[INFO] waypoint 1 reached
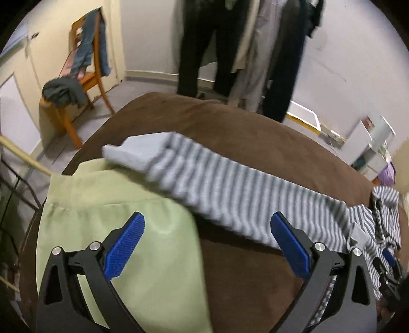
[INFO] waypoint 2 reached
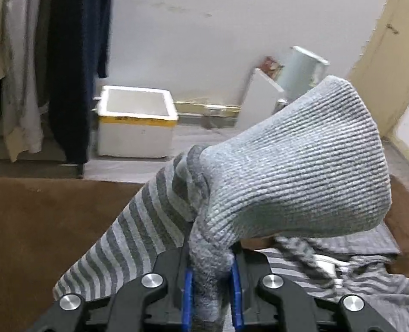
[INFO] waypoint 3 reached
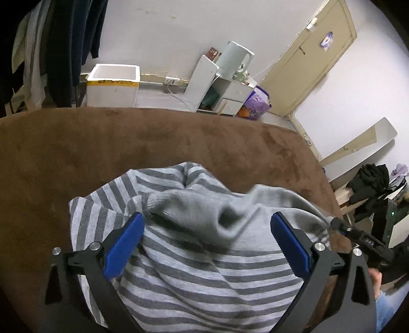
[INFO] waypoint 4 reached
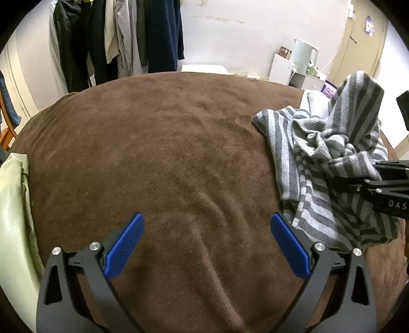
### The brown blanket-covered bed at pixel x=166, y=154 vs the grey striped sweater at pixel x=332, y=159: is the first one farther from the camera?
Yes.

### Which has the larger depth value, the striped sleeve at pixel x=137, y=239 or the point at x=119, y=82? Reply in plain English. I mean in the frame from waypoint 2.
Of the two, the striped sleeve at pixel x=137, y=239 and the point at x=119, y=82, the farther is the point at x=119, y=82.

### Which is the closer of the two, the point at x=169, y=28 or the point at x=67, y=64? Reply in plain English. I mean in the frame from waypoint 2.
When the point at x=169, y=28 and the point at x=67, y=64 are compared by distance to the camera, the closer is the point at x=67, y=64.

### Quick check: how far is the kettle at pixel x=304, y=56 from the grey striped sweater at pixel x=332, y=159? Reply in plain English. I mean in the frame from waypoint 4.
As the crow flies, the kettle at pixel x=304, y=56 to the grey striped sweater at pixel x=332, y=159 is 116.0 cm.

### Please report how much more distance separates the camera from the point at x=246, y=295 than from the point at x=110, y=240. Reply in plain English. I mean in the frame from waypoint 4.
Measured from the camera, the point at x=246, y=295 sits behind the point at x=110, y=240 by 4.5 cm.

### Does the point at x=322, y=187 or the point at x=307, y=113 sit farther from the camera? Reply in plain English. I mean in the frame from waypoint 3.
As for the point at x=322, y=187 and the point at x=307, y=113, the farther away is the point at x=307, y=113.

